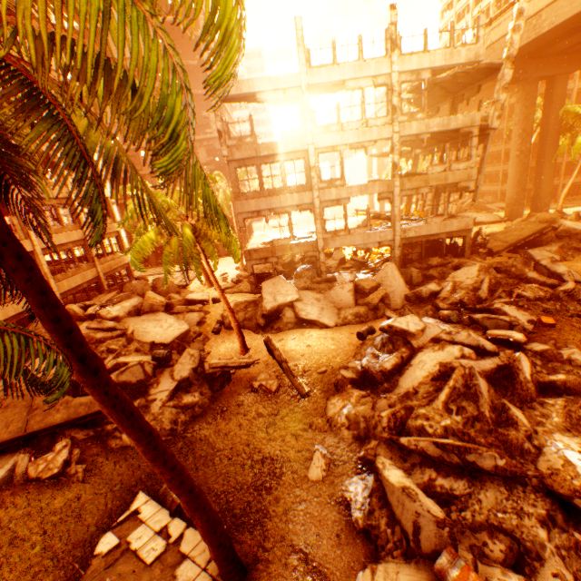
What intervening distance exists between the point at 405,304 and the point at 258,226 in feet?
221

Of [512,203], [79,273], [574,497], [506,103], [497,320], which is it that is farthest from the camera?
[506,103]

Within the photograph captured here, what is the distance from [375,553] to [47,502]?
8806 millimetres

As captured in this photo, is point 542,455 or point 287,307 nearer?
point 542,455

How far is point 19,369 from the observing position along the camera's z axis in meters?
4.46

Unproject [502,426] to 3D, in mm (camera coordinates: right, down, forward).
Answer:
(5433, 3478, 7445)

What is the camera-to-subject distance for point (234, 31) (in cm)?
284

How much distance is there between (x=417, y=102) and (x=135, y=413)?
91.3 ft

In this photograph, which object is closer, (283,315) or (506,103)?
(283,315)

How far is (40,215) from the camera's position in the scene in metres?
5.07

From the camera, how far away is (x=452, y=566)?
490 centimetres

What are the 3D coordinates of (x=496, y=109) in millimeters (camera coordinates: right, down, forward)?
(12088, -10647, 17078)

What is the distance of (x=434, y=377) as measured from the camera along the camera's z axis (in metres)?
9.09

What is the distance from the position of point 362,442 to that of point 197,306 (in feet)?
49.7

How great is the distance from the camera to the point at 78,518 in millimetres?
7832

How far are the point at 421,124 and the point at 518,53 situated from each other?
701 inches

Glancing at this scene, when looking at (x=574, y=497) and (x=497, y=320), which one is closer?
(x=574, y=497)

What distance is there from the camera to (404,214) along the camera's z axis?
27.2 m

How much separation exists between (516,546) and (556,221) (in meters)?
23.4

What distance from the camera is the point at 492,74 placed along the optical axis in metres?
17.4

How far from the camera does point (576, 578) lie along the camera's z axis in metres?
5.14

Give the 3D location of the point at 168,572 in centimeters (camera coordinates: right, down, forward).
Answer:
(-264, 609, 628)

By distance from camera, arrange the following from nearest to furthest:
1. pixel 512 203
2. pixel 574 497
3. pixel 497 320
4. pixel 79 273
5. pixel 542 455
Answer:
pixel 574 497 < pixel 542 455 < pixel 497 320 < pixel 79 273 < pixel 512 203
